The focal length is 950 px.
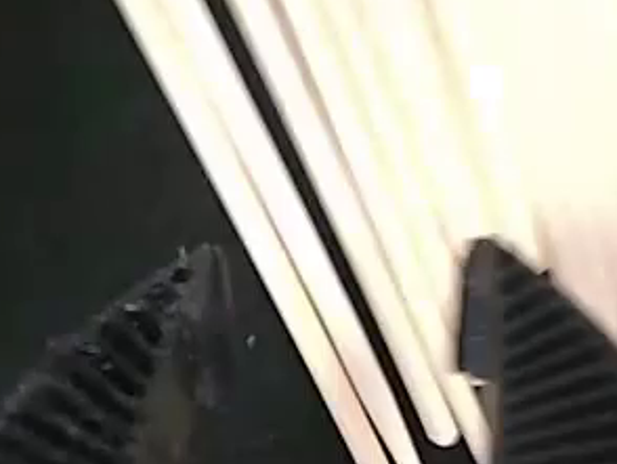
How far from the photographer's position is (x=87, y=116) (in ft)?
0.510

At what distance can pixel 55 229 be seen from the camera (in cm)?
16.1

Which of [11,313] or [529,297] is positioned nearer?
[529,297]

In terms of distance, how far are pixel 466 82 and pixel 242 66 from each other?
0.121 ft

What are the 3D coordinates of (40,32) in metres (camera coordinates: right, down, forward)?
(-0.043, -0.032, 0.150)

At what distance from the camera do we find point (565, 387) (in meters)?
0.104

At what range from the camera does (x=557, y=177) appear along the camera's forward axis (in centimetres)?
16.4

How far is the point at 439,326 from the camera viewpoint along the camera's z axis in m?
0.174

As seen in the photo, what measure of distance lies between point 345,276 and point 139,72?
0.051m

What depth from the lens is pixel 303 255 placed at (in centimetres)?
16.7

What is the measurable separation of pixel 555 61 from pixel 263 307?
0.065 meters

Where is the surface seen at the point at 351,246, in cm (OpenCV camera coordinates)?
(0.8, 0.3, 16.7)

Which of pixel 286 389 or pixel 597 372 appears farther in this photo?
pixel 286 389

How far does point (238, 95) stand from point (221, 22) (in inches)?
0.49

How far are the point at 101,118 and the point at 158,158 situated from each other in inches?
0.45

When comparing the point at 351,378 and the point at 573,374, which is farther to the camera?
the point at 351,378

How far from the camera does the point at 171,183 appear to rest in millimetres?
161

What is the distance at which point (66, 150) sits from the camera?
0.514 ft

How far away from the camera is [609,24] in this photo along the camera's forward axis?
0.512 ft

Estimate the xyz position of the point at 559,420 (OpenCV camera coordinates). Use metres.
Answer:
(0.025, 0.019, 0.099)
